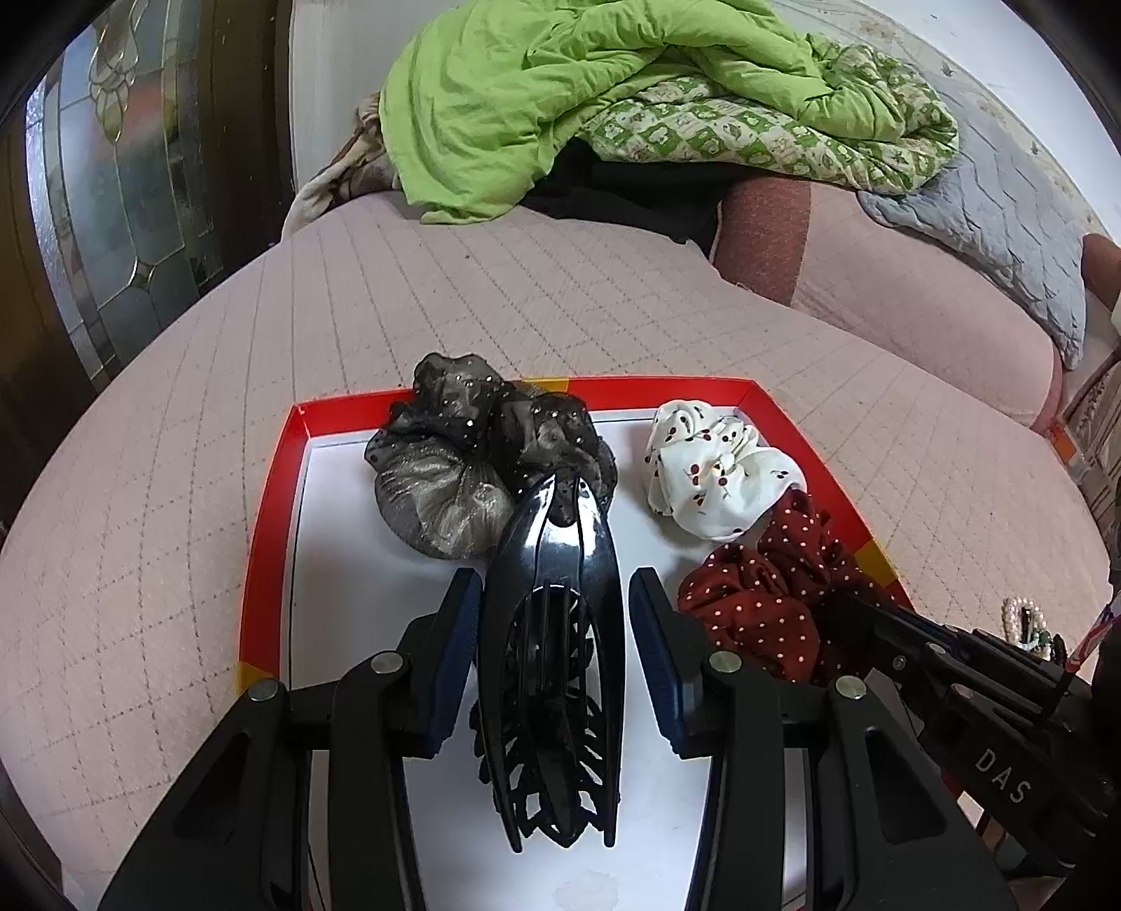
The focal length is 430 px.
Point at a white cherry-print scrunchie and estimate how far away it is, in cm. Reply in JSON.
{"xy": [715, 470], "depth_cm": 16.5}
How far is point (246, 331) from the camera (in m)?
0.27
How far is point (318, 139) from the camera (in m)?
0.62
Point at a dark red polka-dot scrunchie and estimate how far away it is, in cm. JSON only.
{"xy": [757, 596], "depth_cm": 13.7}
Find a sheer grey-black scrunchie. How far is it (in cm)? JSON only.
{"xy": [477, 456], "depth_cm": 15.0}
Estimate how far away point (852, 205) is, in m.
0.38
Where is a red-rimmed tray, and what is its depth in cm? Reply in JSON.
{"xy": [267, 533], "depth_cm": 13.8}
